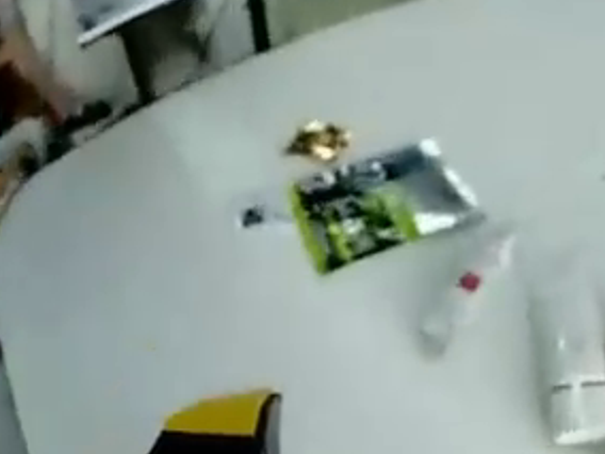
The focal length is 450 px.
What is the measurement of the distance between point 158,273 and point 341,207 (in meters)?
0.179

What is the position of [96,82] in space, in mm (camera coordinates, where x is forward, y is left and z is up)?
(1635, 866, 546)

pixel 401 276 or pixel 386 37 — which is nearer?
pixel 401 276

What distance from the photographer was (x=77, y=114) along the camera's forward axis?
169.1 cm

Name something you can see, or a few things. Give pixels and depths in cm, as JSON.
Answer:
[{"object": "small gold-brown sachet", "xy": [320, 141], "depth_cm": 47.8}, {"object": "green-and-black patterned packet", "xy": [378, 205], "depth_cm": 40.2}, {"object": "tubes", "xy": [578, 378], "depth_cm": 23.9}]

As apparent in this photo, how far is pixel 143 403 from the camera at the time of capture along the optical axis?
315 mm

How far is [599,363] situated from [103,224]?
0.467 m

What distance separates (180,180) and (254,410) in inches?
15.96

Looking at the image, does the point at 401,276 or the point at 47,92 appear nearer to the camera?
the point at 401,276

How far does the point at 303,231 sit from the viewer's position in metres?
0.400

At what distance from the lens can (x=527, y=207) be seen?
14.73 inches

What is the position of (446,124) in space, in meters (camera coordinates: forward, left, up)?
(0.472, -0.157, 0.114)

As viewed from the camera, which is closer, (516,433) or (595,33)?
(516,433)

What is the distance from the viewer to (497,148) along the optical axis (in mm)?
435

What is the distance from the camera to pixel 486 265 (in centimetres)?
31.3

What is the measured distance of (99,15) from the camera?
1.831 feet

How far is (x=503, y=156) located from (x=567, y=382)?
257 mm

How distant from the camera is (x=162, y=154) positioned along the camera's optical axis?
515mm
